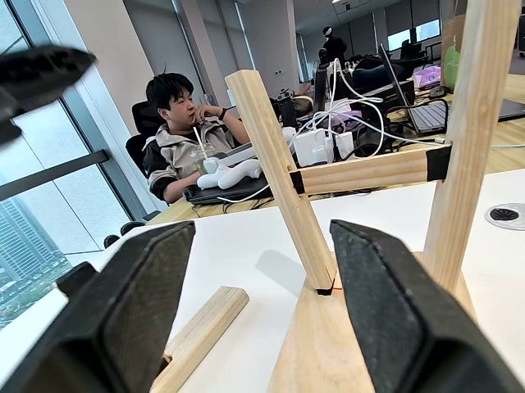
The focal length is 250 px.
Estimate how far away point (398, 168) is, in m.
0.19
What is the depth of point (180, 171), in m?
1.13
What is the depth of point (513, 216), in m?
0.28
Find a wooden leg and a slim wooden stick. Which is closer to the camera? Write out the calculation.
Wooden leg: at (194, 341), depth: about 24.0 cm
Slim wooden stick: at (490, 22), depth: about 13.0 cm
Compare the depths: 13.0 < 24.0
Closer to the camera: slim wooden stick
